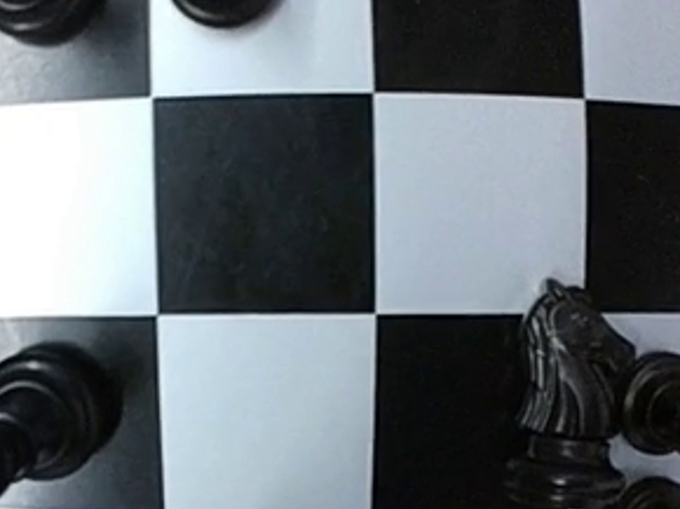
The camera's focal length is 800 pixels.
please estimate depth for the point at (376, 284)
Estimated at 4.5 in.
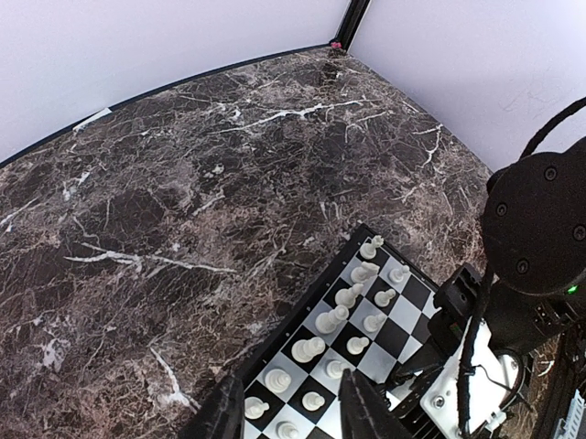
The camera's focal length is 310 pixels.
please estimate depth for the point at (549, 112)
Estimated at 17.1 in.
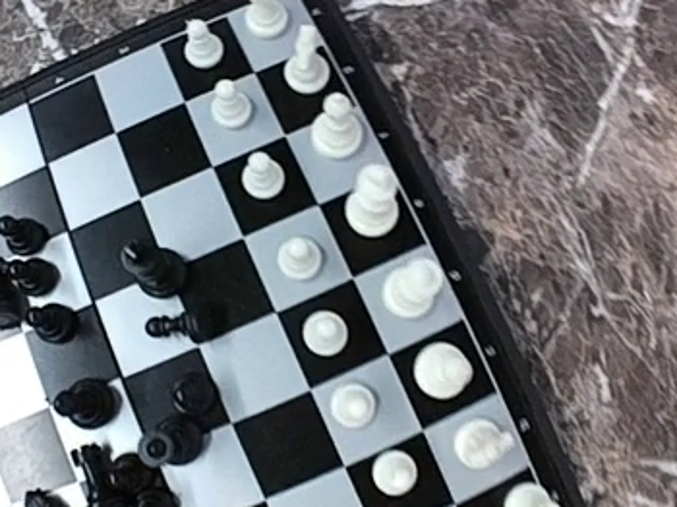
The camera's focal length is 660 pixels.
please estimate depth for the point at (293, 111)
Estimated at 10.4 in.
